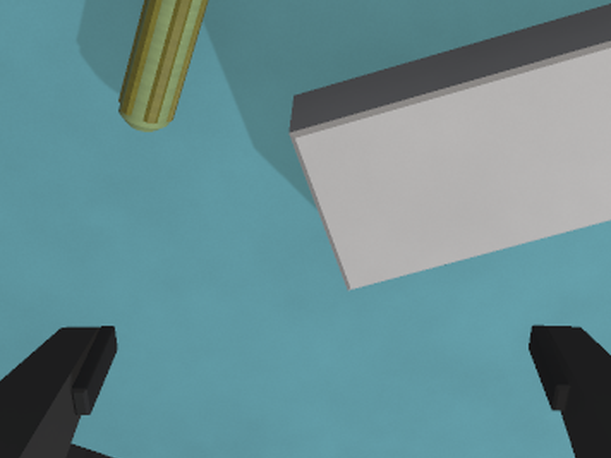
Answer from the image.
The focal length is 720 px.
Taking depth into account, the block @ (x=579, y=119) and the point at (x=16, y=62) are 17 cm apart.
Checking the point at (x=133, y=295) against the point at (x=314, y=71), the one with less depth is the point at (x=314, y=71).
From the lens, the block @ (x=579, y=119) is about 19 cm away.
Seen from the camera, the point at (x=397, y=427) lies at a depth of 30 cm.
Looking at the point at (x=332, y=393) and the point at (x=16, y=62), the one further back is the point at (x=332, y=393).
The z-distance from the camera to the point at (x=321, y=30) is 21 cm.
